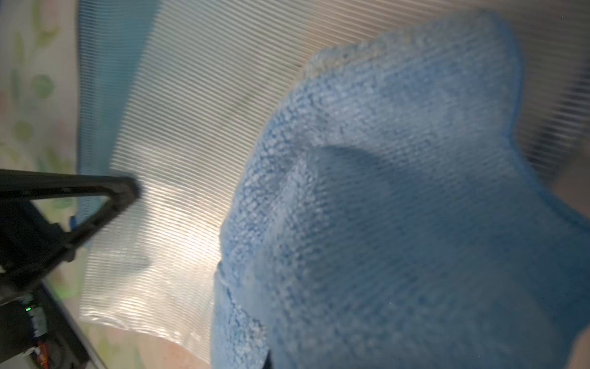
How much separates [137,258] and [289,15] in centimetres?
22.6

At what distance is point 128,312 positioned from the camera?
0.209 meters

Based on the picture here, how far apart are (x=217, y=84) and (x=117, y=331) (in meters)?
0.266

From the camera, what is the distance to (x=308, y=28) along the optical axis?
12.8 centimetres

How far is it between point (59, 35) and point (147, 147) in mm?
173

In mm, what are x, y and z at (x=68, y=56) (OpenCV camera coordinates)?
(-237, -129, 215)

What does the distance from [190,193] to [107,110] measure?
12.7 centimetres

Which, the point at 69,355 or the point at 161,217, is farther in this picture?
the point at 69,355

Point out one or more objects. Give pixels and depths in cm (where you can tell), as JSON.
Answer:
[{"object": "bag", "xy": [191, 127], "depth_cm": 15.9}, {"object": "cloth", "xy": [399, 207]}]

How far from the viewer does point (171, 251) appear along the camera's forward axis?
0.578 ft

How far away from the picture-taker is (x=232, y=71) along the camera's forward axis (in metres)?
0.145

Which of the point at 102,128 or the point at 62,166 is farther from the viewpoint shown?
the point at 62,166

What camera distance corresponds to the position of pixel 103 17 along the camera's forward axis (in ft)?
0.626

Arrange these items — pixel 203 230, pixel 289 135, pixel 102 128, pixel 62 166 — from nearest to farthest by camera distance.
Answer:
pixel 289 135
pixel 203 230
pixel 102 128
pixel 62 166

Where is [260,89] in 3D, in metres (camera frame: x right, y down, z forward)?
(-0.024, -0.062, 0.138)

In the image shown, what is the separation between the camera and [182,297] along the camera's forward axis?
0.591 feet

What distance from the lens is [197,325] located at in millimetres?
180

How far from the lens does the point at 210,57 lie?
0.150 metres
